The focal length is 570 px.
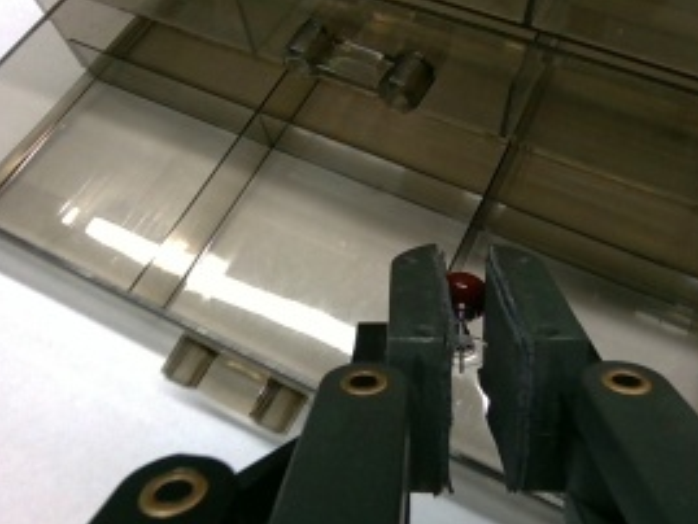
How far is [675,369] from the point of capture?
139mm

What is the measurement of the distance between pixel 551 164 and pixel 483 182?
23 mm

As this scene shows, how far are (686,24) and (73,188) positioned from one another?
0.176 metres

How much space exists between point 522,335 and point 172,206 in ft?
0.445

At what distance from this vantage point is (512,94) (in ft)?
0.398

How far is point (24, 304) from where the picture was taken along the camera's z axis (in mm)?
173

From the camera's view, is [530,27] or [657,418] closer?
[657,418]

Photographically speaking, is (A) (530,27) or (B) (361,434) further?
(A) (530,27)

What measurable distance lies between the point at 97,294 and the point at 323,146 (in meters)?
0.079

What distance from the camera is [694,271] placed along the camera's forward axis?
148 mm

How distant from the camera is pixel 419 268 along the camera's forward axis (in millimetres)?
94

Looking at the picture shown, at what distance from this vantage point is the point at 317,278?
0.540 ft

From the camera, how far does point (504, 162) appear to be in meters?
0.169

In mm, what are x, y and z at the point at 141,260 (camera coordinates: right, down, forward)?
(-60, 0, 174)

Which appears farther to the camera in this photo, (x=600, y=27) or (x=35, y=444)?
(x=35, y=444)

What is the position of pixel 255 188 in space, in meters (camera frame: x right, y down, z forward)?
(-0.029, -0.023, 0.181)

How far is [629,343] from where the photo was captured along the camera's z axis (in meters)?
0.144

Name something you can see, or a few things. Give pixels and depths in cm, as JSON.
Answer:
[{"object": "small red bead", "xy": [463, 291], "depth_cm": 9.4}]
